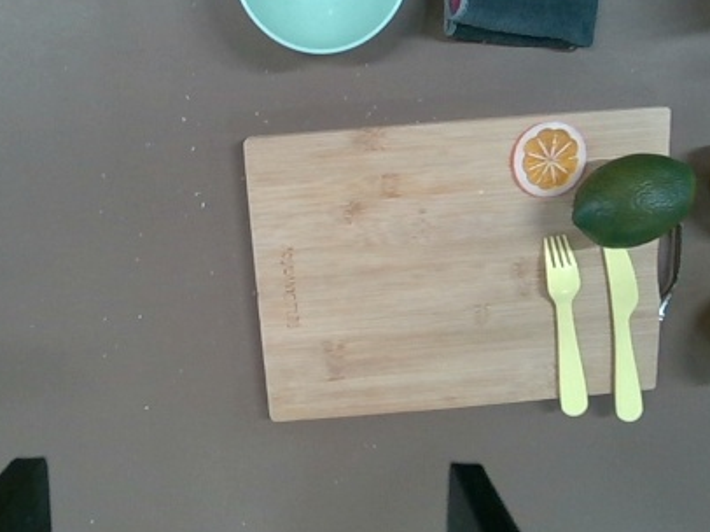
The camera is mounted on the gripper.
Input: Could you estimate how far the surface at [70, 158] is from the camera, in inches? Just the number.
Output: 20.1
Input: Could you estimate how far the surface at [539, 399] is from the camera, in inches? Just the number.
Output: 23.5
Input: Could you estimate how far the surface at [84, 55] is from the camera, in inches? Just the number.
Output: 19.3
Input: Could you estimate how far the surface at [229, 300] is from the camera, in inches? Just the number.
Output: 21.9
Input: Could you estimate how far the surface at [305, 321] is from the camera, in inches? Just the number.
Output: 21.8
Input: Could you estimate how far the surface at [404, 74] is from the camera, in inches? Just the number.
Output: 20.4
